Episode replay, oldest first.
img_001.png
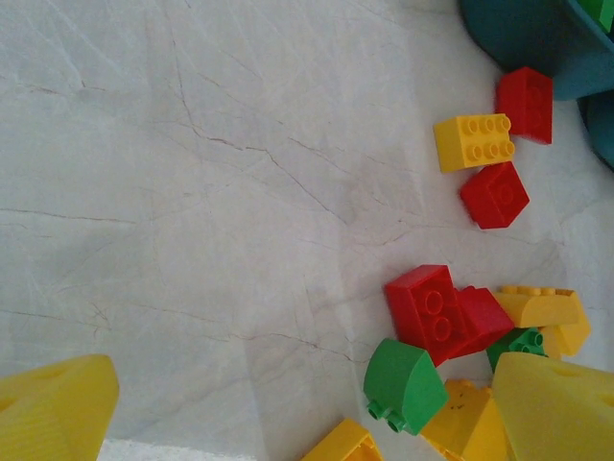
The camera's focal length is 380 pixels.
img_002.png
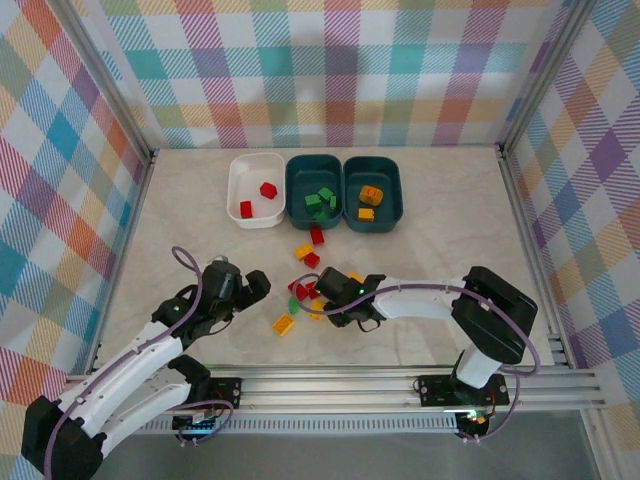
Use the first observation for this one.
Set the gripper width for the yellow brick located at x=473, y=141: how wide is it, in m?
0.031 m

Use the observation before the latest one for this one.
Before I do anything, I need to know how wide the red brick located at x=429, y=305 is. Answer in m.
0.037 m

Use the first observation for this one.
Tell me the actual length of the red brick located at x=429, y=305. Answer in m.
0.052 m

